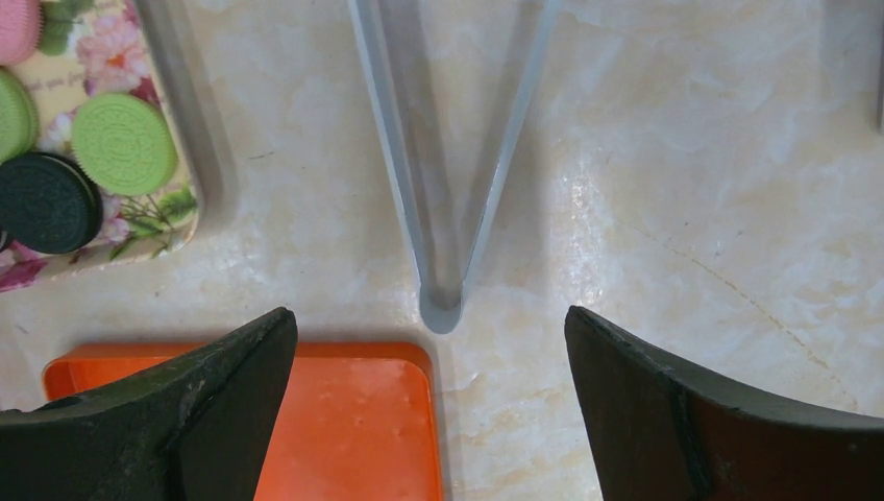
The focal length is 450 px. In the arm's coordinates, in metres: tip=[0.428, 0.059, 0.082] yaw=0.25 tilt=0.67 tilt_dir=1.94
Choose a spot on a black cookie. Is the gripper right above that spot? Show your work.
Black cookie: at (50, 198)
Where the gripper would land: (445, 268)
Offset right in the picture ≈ -0.176 m
Offset up in the picture ≈ 0.033 m
Picture right, in the arm's axes = (cos(yaw), sin(yaw)) = (cos(0.25), sin(0.25)) = (0.969, 0.247)
Picture up, in the arm's axes = (-sin(yaw), cos(yaw)) = (-0.247, 0.969)
Move = offset right × picture right + offset up × picture up = -0.176 × (0.969, 0.247) + 0.033 × (-0.247, 0.969) = (-0.179, -0.011) m
Target = tip + move = (0.428, 0.059) + (-0.179, -0.011) = (0.249, 0.048) m
Length of the move = √((-0.179)² + (-0.011)²) = 0.179 m
Lined up (within 0.02 m)? 0.179 ≥ 0.02, so no
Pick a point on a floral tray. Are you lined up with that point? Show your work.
Floral tray: at (90, 62)
Where the gripper would land: (445, 268)
Offset right in the picture ≈ -0.156 m
Offset up in the picture ≈ 0.091 m
Picture right, in the arm's axes = (cos(yaw), sin(yaw)) = (cos(0.25), sin(0.25)) = (0.969, 0.247)
Picture up, in the arm's axes = (-sin(yaw), cos(yaw)) = (-0.247, 0.969)
Move = offset right × picture right + offset up × picture up = -0.156 × (0.969, 0.247) + 0.091 × (-0.247, 0.969) = (-0.174, 0.050) m
Target = tip + move = (0.428, 0.059) + (-0.174, 0.050) = (0.254, 0.109) m
Length of the move = √((-0.174)² + 0.050²) = 0.181 m
Lined up (within 0.02 m)? 0.181 ≥ 0.02, so no
